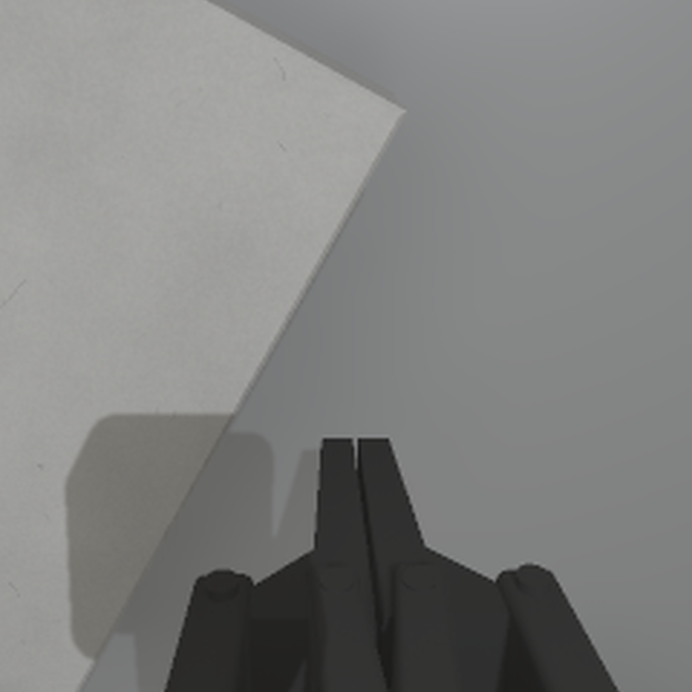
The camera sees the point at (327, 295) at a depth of 0.165 meters.
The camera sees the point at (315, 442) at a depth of 0.178 meters.
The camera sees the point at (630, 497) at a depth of 0.184 meters.
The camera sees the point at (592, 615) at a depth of 0.196 meters.
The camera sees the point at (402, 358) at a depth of 0.170 meters.
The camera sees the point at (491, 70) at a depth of 0.147 meters.
